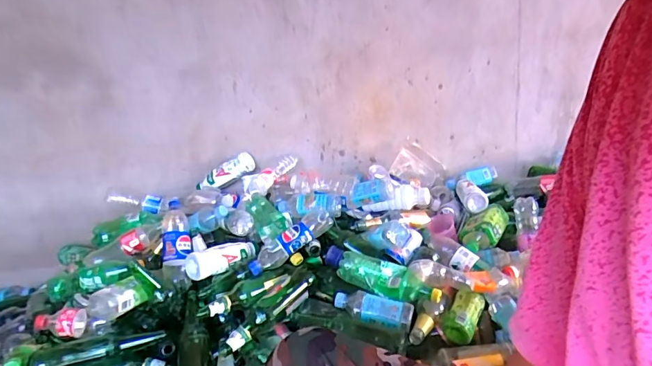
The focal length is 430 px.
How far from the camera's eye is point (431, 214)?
1.240m

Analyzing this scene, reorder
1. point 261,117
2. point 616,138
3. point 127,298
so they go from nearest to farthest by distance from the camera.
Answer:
point 616,138 < point 127,298 < point 261,117

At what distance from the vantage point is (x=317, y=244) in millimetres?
1066

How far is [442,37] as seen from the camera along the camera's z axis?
4.360 ft

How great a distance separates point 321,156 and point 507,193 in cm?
61.7

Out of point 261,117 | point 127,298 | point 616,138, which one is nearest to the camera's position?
point 616,138

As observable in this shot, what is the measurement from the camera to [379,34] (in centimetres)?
131.2

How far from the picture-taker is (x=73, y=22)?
1214 millimetres

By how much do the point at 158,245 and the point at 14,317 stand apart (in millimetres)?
499

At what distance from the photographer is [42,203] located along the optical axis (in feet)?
4.523

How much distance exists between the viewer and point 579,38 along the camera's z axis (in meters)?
1.348

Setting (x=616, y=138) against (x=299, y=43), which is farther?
(x=299, y=43)

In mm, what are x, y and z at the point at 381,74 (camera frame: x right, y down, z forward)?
(171, -338, 1342)

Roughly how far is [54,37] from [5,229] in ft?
2.065

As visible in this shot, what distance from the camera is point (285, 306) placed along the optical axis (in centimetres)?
98.3

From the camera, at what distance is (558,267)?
1.019ft

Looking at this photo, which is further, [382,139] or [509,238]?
[382,139]

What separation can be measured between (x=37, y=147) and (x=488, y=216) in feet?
4.283

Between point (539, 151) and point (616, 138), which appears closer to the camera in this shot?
point (616, 138)

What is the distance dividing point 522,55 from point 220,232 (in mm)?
1066

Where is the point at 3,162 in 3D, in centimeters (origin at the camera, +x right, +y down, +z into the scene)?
(-95.9, -6.2, 131.7)

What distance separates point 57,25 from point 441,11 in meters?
1.108

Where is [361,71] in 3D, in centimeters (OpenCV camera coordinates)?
(11.1, -34.4, 133.5)
